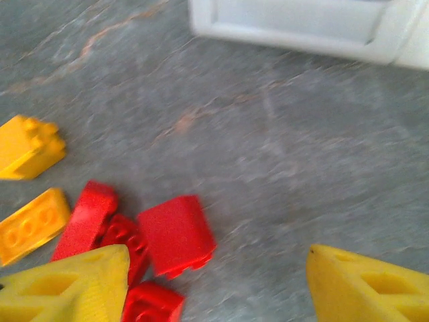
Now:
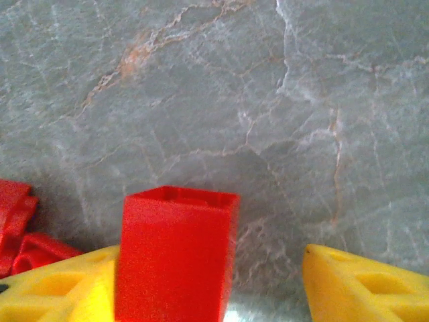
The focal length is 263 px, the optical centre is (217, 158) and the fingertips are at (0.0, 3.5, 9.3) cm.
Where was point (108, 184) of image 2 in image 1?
[160, 191]
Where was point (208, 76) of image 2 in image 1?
[224, 135]
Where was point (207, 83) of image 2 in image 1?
[223, 139]
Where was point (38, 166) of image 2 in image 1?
[119, 177]
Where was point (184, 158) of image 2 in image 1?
[206, 180]
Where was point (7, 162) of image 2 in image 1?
[100, 174]
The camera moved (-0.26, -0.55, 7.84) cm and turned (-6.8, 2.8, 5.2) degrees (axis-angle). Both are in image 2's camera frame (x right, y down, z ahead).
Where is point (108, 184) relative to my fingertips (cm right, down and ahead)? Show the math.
Match in image 1: (160, 191)
Lens distortion: small
Corrected for the turn = (160, 191) rotated by (6.8, -2.8, -5.2) degrees = (149, 165)
Parallax in x = 149 - 108 = 41 px
Pixels from centre = 149 - 217 = -68 px
Depth = (focal length × move right - pixels from centre × move ahead) / parallax = (263 × (-0.26) - (-68) × 7.84) / 41 = (-68.38 - (-533.12)) / 41 = 464.74 / 41 = 11.3 cm
Right of the camera = (x - centre x) × depth / focal length = (108 - 217) × 11.3 / 263 = -4.7 cm
Down from the camera = (y - centre y) × depth / focal length = (184 - 158) × 11.3 / 263 = 1.1 cm
From the fingertips = (right, down, depth) - fingertips = (-4.7, 1.1, 11.3) - (0.0, 3.5, 9.3) = (-4.7, -2.4, 2.0) cm
If I closed now, would that point be between the fingertips? no
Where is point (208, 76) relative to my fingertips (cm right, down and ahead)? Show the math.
Match in image 1: (224, 135)
Lens distortion: small
Corrected for the turn = (224, 135) rotated by (6.8, -2.8, -5.2) degrees = (208, 103)
Parallax in y = 103 - 76 = 27 px
Pixels from centre = 103 - 158 = -55 px
Depth = (focal length × move down - pixels from centre × move ahead) / parallax = (263 × (-0.55) - (-55) × 7.84) / 27 = (-144.65 - (-431.2)) / 27 = 286.55 / 27 = 10.6 cm
Right of the camera = (x - centre x) × depth / focal length = (208 - 217) × 10.6 / 263 = -0.4 cm
Down from the camera = (y - centre y) × depth / focal length = (76 - 158) × 10.6 / 263 = -3.3 cm
From the fingertips = (right, down, depth) - fingertips = (-0.4, -3.3, 10.6) - (0.0, 3.5, 9.3) = (-0.4, -6.8, 1.3) cm
If I closed now, would that point be between the fingertips? no
